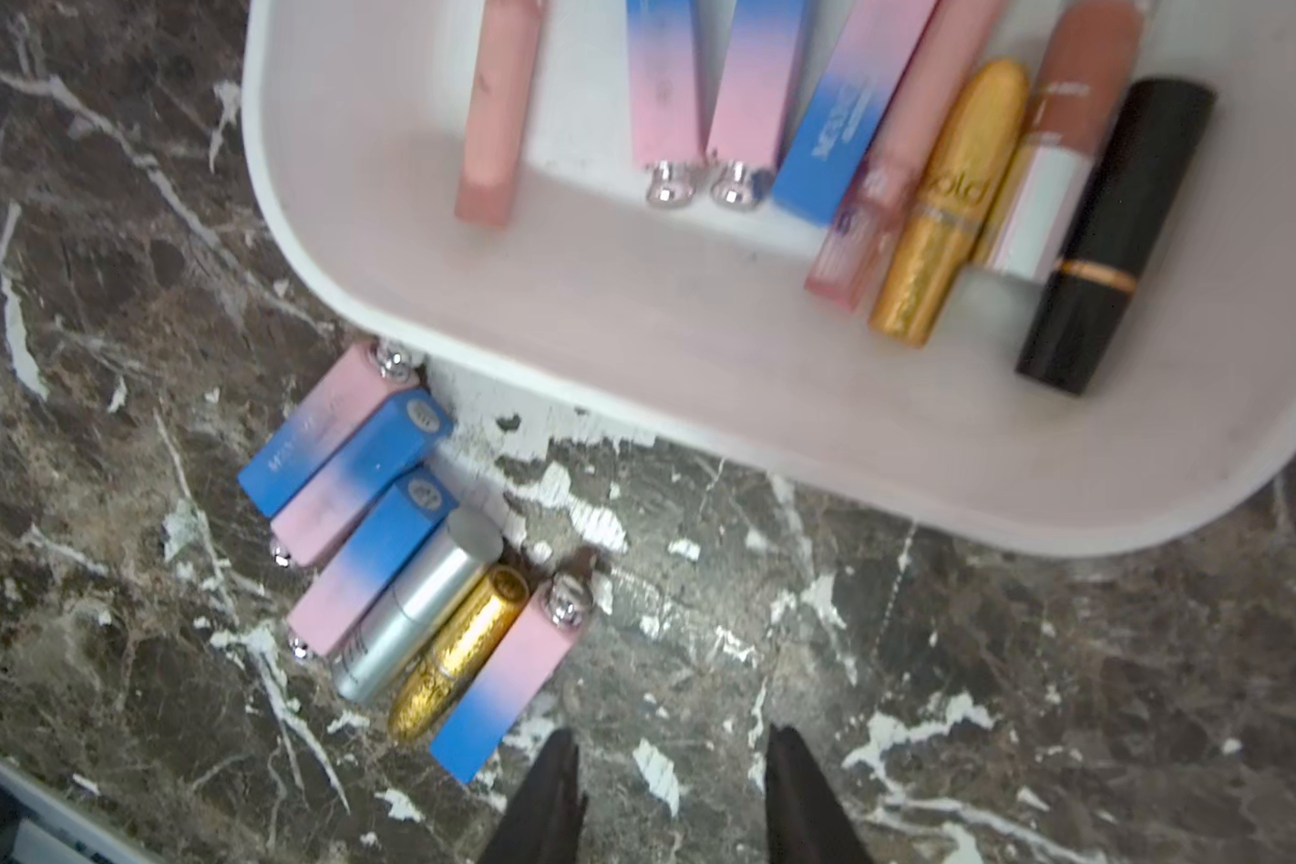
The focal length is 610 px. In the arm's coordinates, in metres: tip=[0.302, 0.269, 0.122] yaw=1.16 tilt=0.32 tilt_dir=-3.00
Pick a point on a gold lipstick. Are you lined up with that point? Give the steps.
Gold lipstick: pixel (969, 159)
Where the gripper would land: (732, 450)
Error right in the image ≈ 0.062 m
Error up in the image ≈ 0.086 m
Image right, in the arm's axes = (cos(yaw), sin(yaw)) = (cos(1.16), sin(1.16)) = (0.399, 0.917)
Image up, in the arm's axes = (-sin(yaw), cos(yaw)) = (-0.917, 0.399)
Move = error right · image right + error up · image up = 0.062 · (0.399, 0.917) + 0.086 · (-0.917, 0.399) = (-0.054, 0.091) m
Goal = tip + move = (0.302, 0.269) + (-0.054, 0.091) = (0.248, 0.360) m
Distance to move = √((-0.054)² + 0.091²) = 0.106 m
Lined up (within 0.02 m)? 0.106 ≥ 0.02, so no
